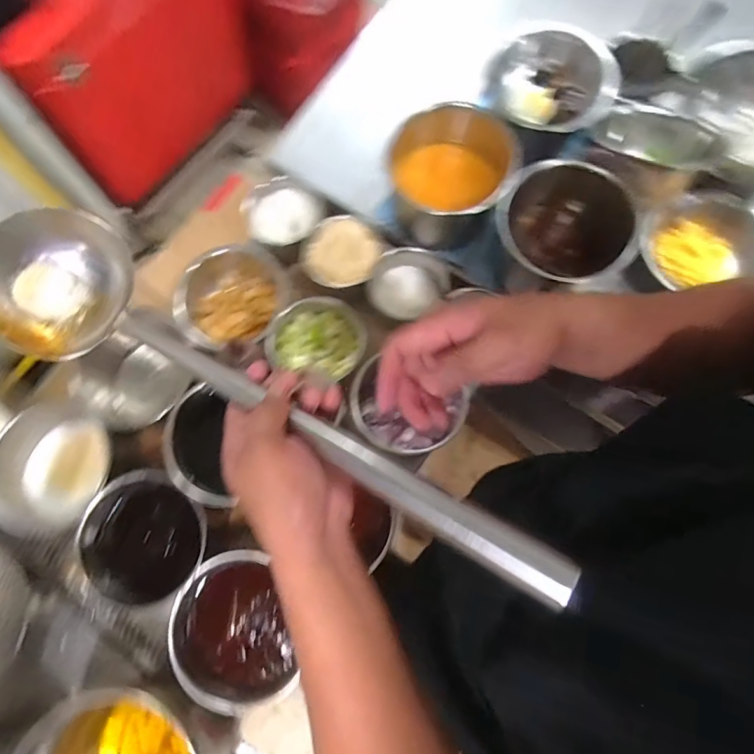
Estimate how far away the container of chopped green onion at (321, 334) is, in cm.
72.8
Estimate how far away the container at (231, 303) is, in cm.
76.6
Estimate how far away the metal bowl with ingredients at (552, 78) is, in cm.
67.1
